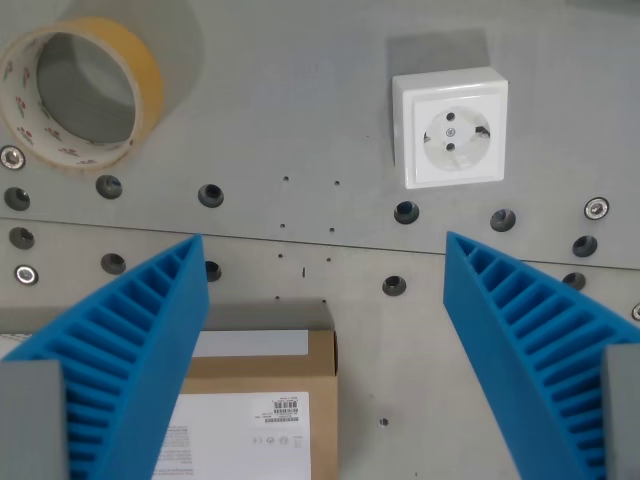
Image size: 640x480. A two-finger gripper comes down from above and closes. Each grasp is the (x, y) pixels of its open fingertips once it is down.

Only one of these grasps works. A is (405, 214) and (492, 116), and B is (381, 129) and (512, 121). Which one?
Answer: B

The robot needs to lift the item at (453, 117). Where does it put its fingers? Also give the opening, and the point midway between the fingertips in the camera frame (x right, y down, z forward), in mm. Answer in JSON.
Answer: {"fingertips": [[380, 132], [512, 119]], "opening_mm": 84, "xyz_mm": [79, -77, 388]}

